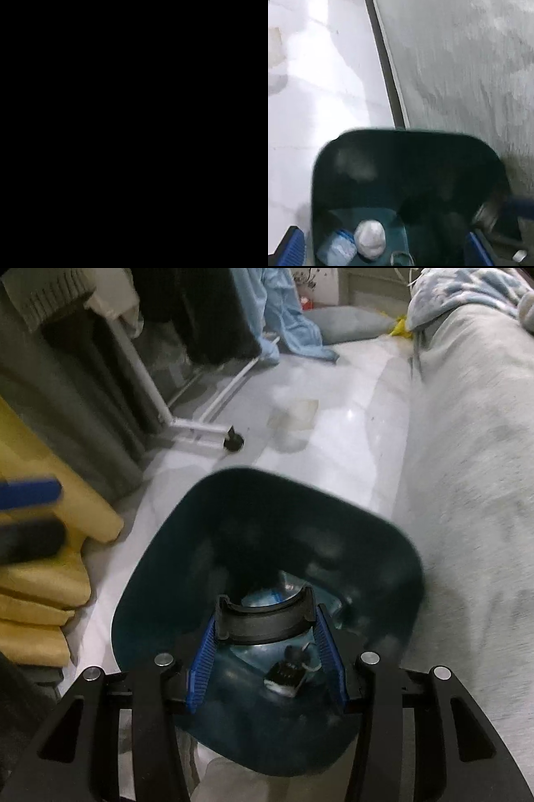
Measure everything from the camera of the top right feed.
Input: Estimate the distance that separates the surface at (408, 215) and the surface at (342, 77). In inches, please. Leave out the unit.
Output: 14.1
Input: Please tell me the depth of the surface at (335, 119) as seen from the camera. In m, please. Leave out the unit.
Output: 0.588
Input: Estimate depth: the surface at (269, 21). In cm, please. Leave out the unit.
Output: 65.7
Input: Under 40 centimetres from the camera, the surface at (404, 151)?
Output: yes
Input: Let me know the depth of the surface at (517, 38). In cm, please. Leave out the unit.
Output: 29.7
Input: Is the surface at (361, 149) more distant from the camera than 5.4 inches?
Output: yes
